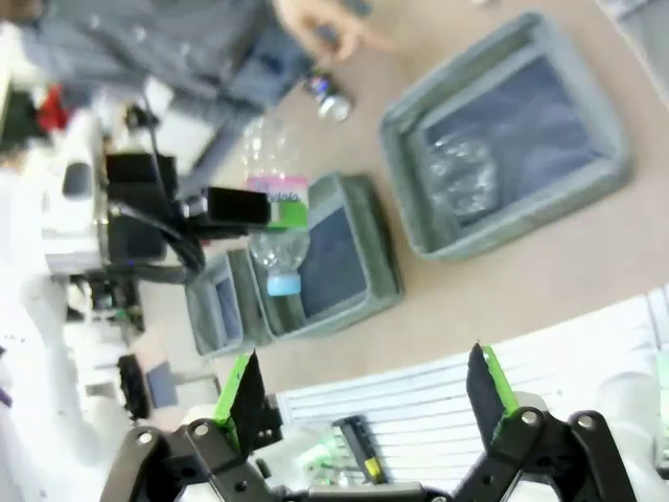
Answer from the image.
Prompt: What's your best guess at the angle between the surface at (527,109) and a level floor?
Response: about 0°

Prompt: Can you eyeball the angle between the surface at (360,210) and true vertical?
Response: about 1°

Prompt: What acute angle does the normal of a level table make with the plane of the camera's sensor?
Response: about 43°

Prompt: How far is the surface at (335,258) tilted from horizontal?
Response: about 0°

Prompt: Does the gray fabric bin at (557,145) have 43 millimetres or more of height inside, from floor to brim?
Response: yep

